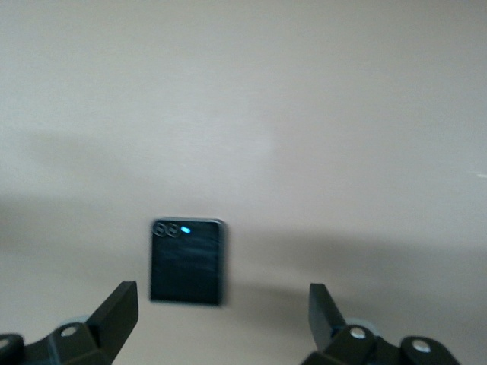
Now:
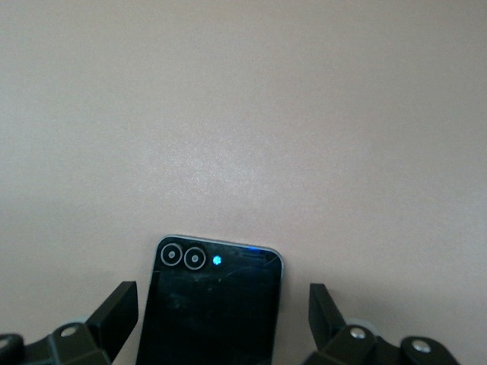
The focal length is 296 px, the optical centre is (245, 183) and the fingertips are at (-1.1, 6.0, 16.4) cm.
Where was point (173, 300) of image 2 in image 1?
[165, 263]
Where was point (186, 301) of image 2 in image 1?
[175, 263]
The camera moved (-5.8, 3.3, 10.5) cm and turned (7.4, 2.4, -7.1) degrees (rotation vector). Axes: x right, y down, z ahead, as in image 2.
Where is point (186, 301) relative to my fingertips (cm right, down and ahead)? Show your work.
Match in image 1: (175, 263)
Lens distortion: small
Corrected for the turn = (175, 263) rotated by (-7.4, -2.4, 7.1) degrees = (146, 296)
Shift in x = 146 − 186 = -40 px
Pixels from centre = 146 − 245 = -99 px
Depth = (focal length × move right − pixels from centre × move ahead) ÷ shift = (296 × (-5.8) − (-99) × 10.5) ÷ (-40) = (-1716.8 − (-1039.5)) ÷ (-40) = -677.3 ÷ (-40) = 16.9 cm
Right of the camera = (x − centre x) × depth ÷ focal length = (186 − 245) × 16.9 ÷ 296 = -3.4 cm
Down from the camera = (y − centre y) × depth ÷ focal length = (301 − 183) × 16.9 ÷ 296 = 6.7 cm
From the fingertips = (right, down, depth) − fingertips = (-3.4, 6.7, 16.9) − (-1.1, 6.0, 16.4) = (-2.3, 0.7, 0.5) cm
If I closed now, would that point be between the fingertips? maybe
